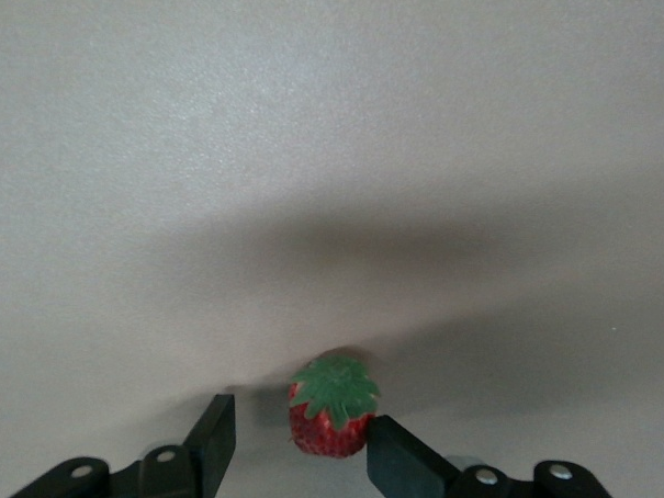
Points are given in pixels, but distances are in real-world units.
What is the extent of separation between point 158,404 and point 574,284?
0.159 meters

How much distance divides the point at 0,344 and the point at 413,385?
15.2 centimetres

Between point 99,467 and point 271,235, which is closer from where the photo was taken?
point 99,467

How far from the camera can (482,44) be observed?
13.9 centimetres

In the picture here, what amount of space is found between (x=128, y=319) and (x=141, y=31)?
97 mm

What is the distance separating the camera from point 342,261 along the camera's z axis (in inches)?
5.88

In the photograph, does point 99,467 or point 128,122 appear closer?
point 99,467

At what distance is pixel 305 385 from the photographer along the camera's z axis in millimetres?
142

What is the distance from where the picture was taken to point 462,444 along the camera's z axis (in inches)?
6.38

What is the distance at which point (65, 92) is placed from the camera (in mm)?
138

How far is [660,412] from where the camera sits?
161 mm

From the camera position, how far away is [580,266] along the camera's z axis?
0.151 metres

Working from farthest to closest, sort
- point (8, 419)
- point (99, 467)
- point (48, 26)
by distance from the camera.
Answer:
point (8, 419) → point (48, 26) → point (99, 467)

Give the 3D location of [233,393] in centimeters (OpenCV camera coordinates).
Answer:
(-3.7, 5.4, 15.7)

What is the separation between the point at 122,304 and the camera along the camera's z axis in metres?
0.150

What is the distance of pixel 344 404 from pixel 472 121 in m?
0.102

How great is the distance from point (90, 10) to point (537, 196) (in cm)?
15.9

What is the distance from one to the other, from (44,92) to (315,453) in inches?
5.83

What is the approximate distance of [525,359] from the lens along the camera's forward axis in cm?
15.7

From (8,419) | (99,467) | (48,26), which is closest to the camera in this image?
(99,467)

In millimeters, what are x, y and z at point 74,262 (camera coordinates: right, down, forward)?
(-90, 5, 148)

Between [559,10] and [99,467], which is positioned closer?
[99,467]

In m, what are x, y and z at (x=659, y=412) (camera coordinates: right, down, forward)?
(0.126, 0.063, 0.161)
